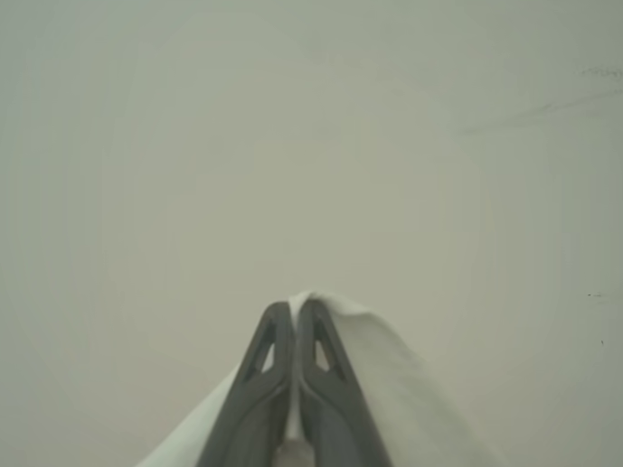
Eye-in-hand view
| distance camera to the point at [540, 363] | 31.7 cm. |
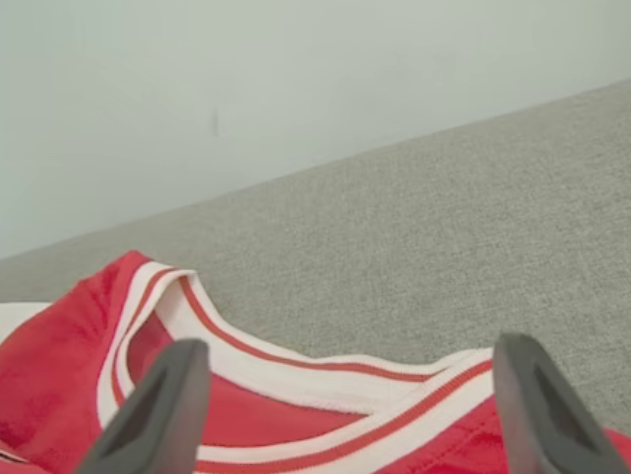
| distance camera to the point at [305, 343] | 24.9 cm. |
